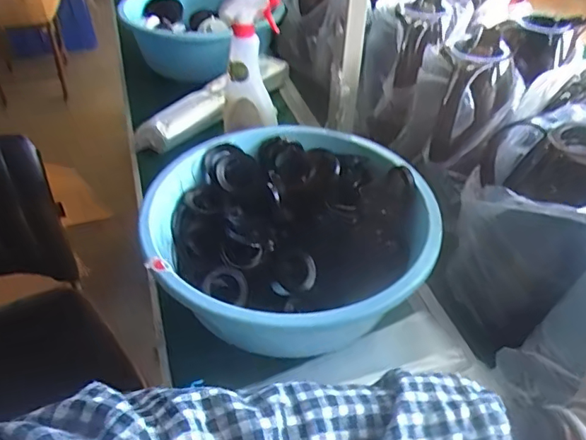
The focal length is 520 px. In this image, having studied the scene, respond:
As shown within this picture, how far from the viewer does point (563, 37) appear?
2.506 ft

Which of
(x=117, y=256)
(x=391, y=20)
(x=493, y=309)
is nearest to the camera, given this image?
(x=493, y=309)

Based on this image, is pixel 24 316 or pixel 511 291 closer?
pixel 511 291

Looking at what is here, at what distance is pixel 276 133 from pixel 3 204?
577 millimetres

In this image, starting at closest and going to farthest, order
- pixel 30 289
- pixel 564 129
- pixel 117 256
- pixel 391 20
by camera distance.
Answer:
1. pixel 564 129
2. pixel 391 20
3. pixel 30 289
4. pixel 117 256

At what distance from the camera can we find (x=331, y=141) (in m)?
0.764

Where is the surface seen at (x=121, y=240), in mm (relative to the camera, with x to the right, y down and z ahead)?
(-522, 63, 1601)

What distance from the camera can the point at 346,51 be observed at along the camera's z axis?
0.705 m

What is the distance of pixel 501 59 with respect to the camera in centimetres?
69.9

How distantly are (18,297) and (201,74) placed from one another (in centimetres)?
58.3

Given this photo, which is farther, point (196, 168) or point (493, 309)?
point (196, 168)

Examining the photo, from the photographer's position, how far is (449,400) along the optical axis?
347 mm

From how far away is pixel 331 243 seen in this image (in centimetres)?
69.3

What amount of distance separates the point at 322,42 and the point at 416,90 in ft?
1.201

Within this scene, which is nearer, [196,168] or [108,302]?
[196,168]

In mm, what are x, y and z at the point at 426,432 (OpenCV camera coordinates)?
(84, 134, 327)

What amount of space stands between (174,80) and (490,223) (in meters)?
0.790

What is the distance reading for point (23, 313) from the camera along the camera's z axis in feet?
3.465

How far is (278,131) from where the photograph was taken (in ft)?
2.543

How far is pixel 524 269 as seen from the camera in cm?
59.5

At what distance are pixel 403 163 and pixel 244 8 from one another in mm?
293

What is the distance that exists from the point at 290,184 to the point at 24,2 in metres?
1.579

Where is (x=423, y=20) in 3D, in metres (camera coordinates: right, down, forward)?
(0.199, -0.304, 0.791)
